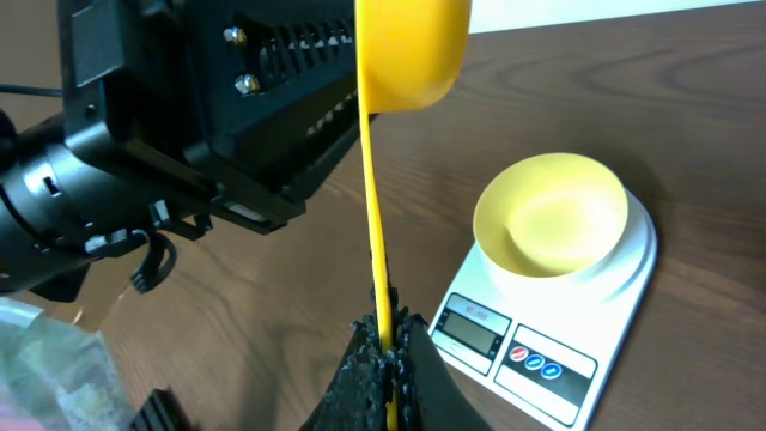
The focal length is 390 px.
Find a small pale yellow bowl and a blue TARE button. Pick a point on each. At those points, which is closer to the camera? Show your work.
Small pale yellow bowl: at (552, 207), depth ≈ 35.7 cm
Blue TARE button: at (535, 360), depth ≈ 31.9 cm
Compare the depths: 31.9 < 35.7
Answer: blue TARE button
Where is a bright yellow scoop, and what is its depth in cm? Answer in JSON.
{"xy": [411, 30], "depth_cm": 10.0}
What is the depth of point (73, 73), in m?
0.103
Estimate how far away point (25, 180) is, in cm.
13.0
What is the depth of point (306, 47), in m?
0.132
